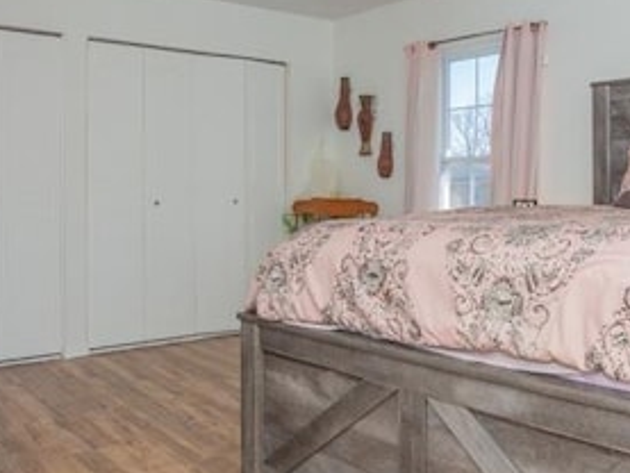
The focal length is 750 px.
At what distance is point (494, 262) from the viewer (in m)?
1.76

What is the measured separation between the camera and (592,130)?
153 inches

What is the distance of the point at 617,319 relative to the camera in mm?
1474

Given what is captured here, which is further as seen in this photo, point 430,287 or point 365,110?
point 365,110

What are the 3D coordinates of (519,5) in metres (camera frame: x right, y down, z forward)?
(1.25, -1.42, 4.39)

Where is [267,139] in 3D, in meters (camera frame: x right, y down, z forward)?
(-0.34, -0.75, 5.95)

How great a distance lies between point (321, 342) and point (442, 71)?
10.7ft

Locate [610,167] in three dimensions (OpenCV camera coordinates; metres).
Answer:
(1.58, -0.37, 3.78)

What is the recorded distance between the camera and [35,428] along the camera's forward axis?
378 cm

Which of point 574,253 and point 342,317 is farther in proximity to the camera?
point 342,317

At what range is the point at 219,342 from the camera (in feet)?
18.5

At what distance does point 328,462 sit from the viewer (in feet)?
7.64

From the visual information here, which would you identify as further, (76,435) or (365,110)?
(365,110)

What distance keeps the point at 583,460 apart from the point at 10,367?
13.8ft

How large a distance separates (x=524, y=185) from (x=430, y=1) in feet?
5.36

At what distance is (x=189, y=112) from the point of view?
18.4 ft

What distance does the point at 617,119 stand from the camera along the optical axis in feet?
12.2

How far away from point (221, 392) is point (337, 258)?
2.16 m

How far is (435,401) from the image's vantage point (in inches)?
75.4

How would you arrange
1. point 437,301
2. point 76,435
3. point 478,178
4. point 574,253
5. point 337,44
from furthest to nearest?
point 337,44
point 478,178
point 76,435
point 437,301
point 574,253

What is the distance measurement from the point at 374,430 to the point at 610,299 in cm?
89

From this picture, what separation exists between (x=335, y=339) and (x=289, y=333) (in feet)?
0.80

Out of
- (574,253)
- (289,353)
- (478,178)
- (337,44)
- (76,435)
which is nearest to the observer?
(574,253)
